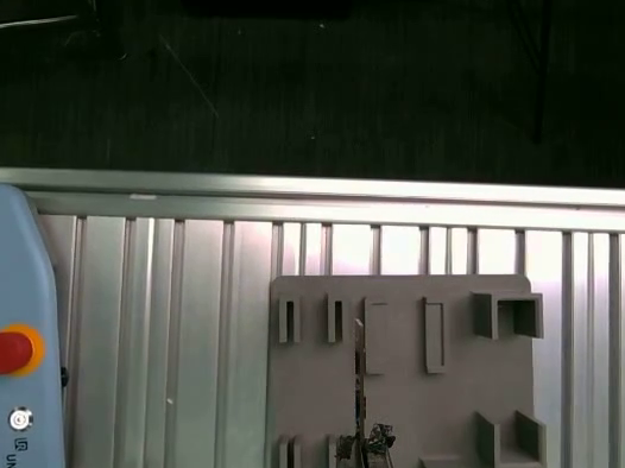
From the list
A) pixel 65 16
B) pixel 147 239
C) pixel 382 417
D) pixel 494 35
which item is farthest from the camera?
pixel 494 35

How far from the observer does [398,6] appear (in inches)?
49.62

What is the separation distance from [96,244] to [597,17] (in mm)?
1409

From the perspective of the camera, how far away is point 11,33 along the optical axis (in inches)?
49.73

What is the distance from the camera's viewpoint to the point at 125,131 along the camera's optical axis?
4.038 ft

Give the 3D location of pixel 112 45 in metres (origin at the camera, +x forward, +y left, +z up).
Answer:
(1.242, 0.511, 0.481)

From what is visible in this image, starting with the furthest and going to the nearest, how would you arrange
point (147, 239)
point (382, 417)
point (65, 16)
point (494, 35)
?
point (494, 35) → point (65, 16) → point (147, 239) → point (382, 417)

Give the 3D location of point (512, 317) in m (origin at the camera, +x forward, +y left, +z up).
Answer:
(0.366, -0.160, -0.067)

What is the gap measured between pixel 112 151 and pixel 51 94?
0.220m

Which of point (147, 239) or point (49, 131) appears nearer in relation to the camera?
point (147, 239)

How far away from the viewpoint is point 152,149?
4.013ft

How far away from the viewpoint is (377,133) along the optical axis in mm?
1218

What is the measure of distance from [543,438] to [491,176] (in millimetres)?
974

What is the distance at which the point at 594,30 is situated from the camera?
4.087 ft

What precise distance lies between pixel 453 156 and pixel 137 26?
0.888m

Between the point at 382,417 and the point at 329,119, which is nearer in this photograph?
the point at 382,417

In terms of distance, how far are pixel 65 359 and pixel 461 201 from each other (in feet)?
1.121

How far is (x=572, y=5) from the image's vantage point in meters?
1.255

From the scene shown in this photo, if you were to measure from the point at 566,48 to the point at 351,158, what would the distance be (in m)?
0.654

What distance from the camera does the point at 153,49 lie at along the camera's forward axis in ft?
4.120

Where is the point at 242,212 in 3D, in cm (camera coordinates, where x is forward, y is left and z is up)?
(38.3, 5.6, 1.7)

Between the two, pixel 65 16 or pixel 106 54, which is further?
pixel 106 54

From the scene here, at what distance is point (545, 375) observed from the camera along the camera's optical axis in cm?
36.4
